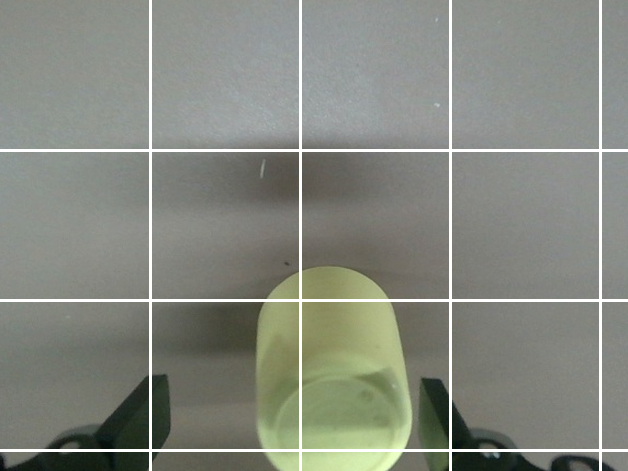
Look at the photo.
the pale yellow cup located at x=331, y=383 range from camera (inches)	6
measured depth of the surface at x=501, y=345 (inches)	9
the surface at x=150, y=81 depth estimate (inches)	8
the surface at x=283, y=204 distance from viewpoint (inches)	9
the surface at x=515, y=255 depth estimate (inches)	9
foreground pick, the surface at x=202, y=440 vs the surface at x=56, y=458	surface at x=56, y=458
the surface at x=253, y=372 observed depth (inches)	9
